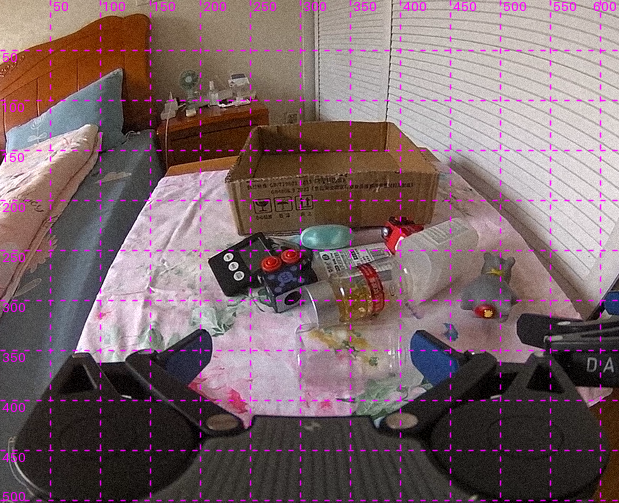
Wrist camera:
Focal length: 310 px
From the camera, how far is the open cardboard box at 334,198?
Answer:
Roughly 348 mm
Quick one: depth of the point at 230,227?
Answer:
Roughly 399 mm
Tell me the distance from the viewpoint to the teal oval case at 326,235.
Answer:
Roughly 332 mm
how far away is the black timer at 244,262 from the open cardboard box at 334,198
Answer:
Roughly 125 mm
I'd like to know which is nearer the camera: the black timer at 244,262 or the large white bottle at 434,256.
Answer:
The large white bottle
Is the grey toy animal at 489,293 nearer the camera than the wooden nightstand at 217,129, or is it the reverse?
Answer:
The grey toy animal
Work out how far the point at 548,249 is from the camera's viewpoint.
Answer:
Roughly 441 mm
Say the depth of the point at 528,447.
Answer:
Roughly 40 mm
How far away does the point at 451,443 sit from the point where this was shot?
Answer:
Roughly 48 mm
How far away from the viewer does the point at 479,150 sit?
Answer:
Roughly 563 mm
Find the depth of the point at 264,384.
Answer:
Roughly 225 mm
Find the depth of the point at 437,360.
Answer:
Roughly 107 mm
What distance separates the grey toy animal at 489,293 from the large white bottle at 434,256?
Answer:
Roughly 65 mm
